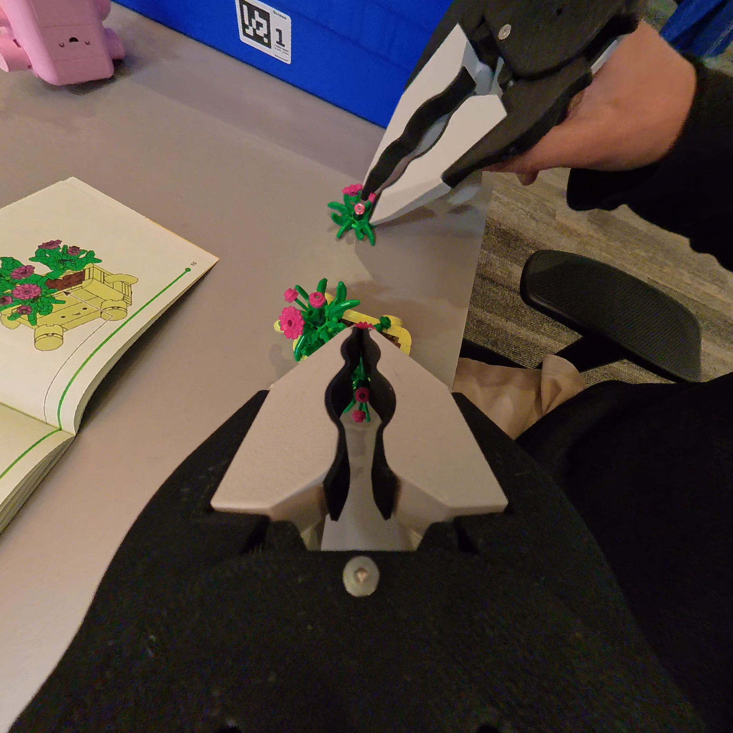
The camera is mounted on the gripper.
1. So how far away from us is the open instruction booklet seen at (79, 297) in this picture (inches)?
6.6 inches
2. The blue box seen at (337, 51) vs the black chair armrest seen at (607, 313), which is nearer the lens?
The blue box
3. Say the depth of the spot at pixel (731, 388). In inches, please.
8.1 inches
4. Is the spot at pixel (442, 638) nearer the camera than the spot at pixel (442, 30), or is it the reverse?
The spot at pixel (442, 638)
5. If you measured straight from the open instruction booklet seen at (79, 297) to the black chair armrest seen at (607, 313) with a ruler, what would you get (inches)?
17.2 inches
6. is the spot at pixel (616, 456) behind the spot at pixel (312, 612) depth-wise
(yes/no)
Yes
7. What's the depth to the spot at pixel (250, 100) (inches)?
9.8 inches
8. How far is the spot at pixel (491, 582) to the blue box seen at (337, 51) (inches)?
12.9 inches
